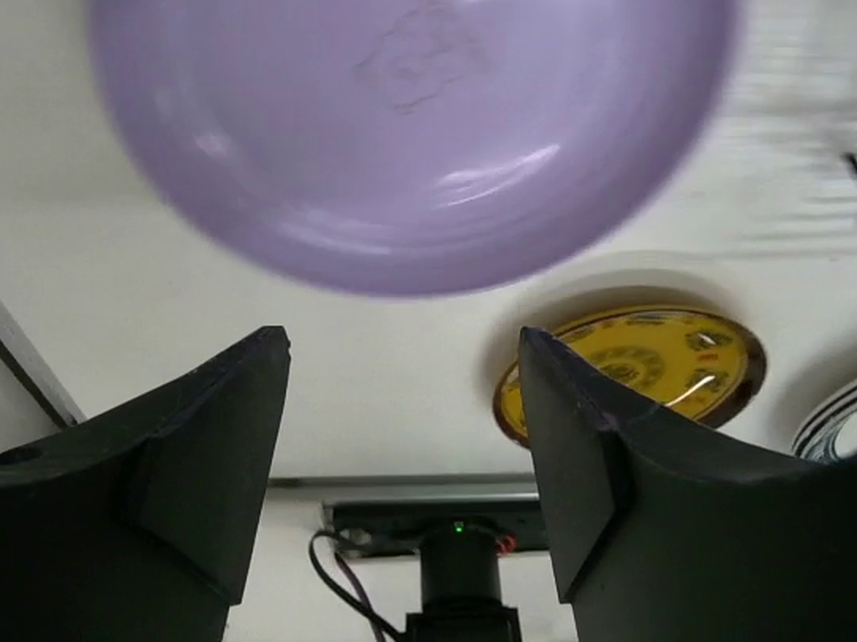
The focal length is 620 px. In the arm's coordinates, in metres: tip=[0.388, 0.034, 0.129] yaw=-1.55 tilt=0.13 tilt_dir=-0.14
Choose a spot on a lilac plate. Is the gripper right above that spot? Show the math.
Lilac plate: pixel (403, 87)
Where the gripper would land: (400, 107)
Offset right in the picture ~ 0.001 m
Offset up in the picture ~ 0.008 m
Picture right, in the arm's axes = (cos(yaw), sin(yaw)) = (cos(-1.55), sin(-1.55)) = (0.021, -1.000)
Picture up, in the arm's axes = (-sin(yaw), cos(yaw)) = (1.000, 0.021)
Move = offset right * picture right + offset up * picture up = 0.001 * (0.021, -1.000) + 0.008 * (1.000, 0.021) = (0.008, -0.001) m
Target = tip + move = (0.388, 0.034) + (0.008, -0.001) = (0.396, 0.033) m
Distance to move = sqrt(0.008**2 + (-0.001)**2) = 0.008 m
Lined up (within 0.02 m)? 0.008 < 0.02, so yes
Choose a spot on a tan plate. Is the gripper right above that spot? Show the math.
Tan plate: pixel (688, 358)
Where the gripper would land: (400, 107)
Offset right in the picture ~ 0.156 m
Offset up in the picture ~ -0.158 m
Picture right, in the arm's axes = (cos(yaw), sin(yaw)) = (cos(-1.55), sin(-1.55)) = (0.021, -1.000)
Picture up, in the arm's axes = (-sin(yaw), cos(yaw)) = (1.000, 0.021)
Move = offset right * picture right + offset up * picture up = 0.156 * (0.021, -1.000) + (-0.158) * (1.000, 0.021) = (-0.155, -0.159) m
Target = tip + move = (0.388, 0.034) + (-0.155, -0.159) = (0.233, -0.125) m
Distance to move = sqrt((-0.155)**2 + (-0.159)**2) = 0.222 m
Lined up (within 0.02 m)? 0.222 >= 0.02, so no
